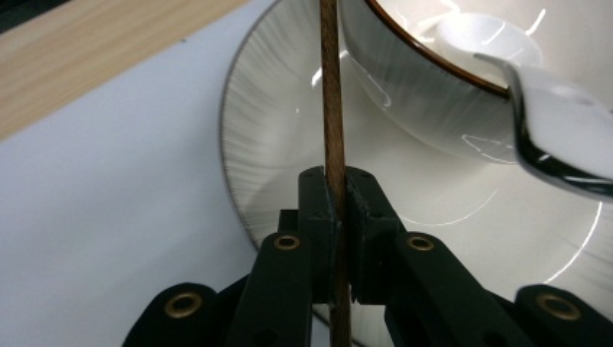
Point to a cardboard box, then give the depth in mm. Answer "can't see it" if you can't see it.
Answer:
can't see it
Depth order question: does the surface at <203, 45> come after the surface at <327, 250> going away from the camera? Yes or no?
Answer:
Yes.
Estimate the true distance between the surface at <454, 214> and the surface at <19, 233>. Reply in plain English.
Answer:
Around 188 mm.
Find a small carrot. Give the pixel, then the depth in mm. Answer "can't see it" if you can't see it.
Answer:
can't see it
Can you tell how far the saucer at <268, 130> is from the camera? Reply in plain English. Answer "can't see it" if you can't see it.
Answer:
I'd say 134 mm.
